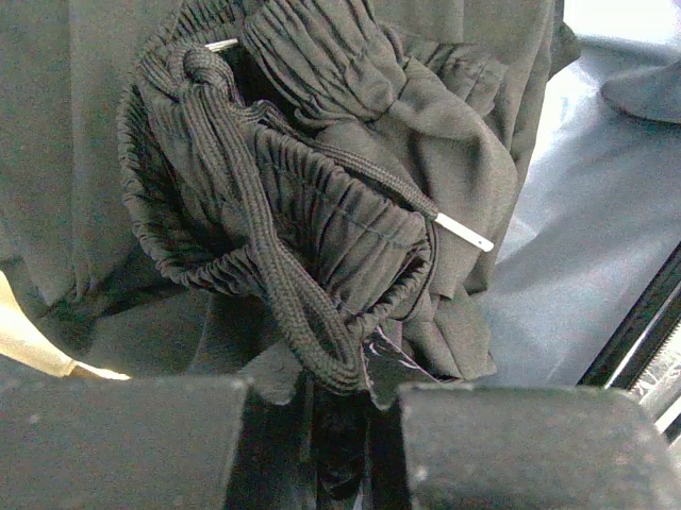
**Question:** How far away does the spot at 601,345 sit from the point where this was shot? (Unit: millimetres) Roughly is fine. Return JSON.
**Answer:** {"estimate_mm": 199}

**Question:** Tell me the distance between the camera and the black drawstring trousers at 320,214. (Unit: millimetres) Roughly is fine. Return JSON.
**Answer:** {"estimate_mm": 101}

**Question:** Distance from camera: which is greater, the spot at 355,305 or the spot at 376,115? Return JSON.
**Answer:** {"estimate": "spot at 376,115"}

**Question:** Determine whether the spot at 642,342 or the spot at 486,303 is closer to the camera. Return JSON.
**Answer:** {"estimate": "spot at 642,342"}

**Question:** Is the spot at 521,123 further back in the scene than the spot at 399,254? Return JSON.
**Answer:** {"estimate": true}

